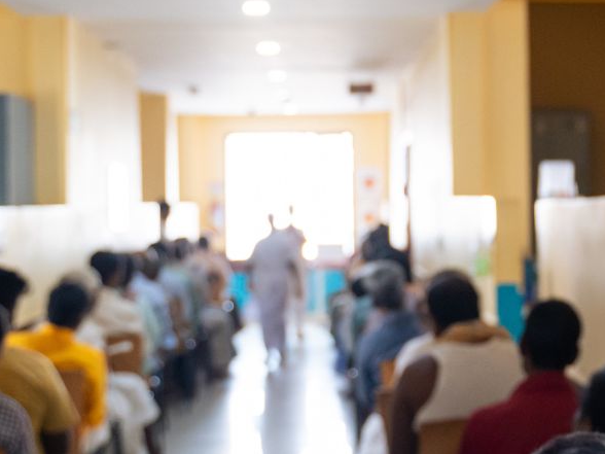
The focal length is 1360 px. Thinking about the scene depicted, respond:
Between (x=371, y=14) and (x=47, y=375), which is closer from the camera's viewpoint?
(x=47, y=375)

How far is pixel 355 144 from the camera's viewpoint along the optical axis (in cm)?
1994

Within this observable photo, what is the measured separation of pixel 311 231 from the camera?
20.2 m

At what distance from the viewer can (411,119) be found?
13.4m

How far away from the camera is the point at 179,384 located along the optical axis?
361 inches

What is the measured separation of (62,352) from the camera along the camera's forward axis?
4928mm

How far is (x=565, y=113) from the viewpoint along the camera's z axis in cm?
1048

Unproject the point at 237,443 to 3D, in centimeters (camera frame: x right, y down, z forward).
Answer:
(-34, 119, 771)

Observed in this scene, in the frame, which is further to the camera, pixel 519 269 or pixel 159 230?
pixel 159 230

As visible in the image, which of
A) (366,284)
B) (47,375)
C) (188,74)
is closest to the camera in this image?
(47,375)

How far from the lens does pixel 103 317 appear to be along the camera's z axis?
636 centimetres

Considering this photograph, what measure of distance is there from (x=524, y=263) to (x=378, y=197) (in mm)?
10954

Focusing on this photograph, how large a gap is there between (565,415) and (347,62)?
961 centimetres

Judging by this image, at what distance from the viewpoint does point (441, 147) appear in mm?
9983

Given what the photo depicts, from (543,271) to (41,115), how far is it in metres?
5.14

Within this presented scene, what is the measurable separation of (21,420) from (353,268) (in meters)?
7.40

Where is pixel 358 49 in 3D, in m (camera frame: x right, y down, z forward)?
(0.48, -1.50, 11.56)

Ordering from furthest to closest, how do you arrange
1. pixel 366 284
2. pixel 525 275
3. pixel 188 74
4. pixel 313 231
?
1. pixel 313 231
2. pixel 188 74
3. pixel 525 275
4. pixel 366 284

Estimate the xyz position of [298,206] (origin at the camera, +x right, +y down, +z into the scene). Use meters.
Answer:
(-0.03, -0.30, 20.15)

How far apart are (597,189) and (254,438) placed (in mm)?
4220

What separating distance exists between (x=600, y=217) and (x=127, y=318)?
9.01ft

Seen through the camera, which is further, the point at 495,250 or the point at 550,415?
the point at 495,250

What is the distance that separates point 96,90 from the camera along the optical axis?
1088 cm
